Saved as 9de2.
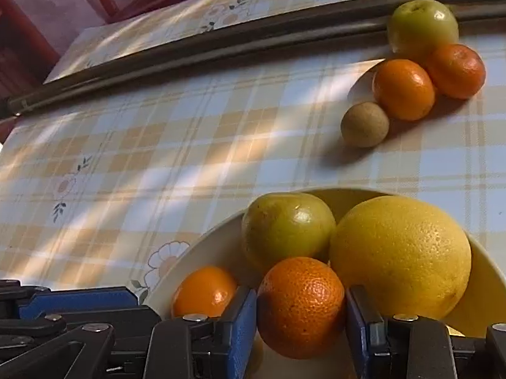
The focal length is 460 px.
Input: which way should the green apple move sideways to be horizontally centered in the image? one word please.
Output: left
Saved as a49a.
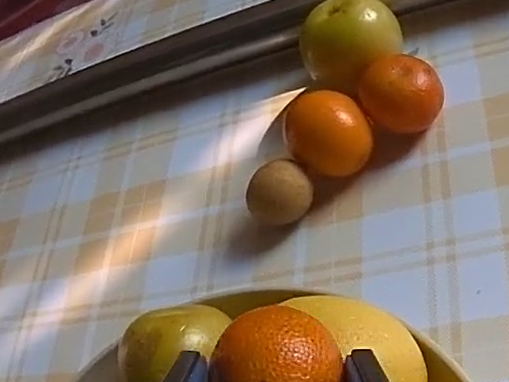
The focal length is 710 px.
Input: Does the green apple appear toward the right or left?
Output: right
